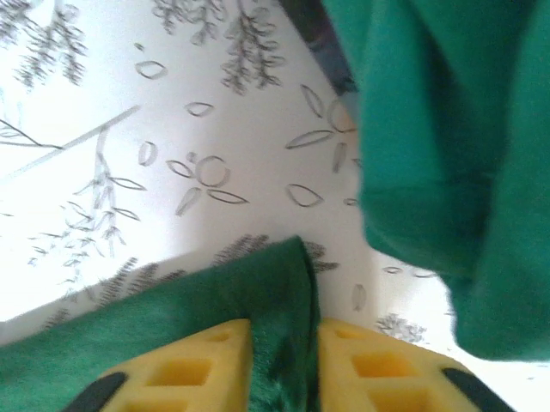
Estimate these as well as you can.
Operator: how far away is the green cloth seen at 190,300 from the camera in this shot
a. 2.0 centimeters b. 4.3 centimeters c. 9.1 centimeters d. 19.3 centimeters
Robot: c
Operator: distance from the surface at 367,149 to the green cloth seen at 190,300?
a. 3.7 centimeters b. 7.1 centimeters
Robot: b
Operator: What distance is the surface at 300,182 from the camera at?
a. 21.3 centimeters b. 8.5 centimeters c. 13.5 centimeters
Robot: b
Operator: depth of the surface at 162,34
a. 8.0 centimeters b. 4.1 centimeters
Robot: a
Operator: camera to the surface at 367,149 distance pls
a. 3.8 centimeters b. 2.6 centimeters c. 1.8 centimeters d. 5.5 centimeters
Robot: a
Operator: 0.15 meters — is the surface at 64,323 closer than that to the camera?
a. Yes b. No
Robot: a
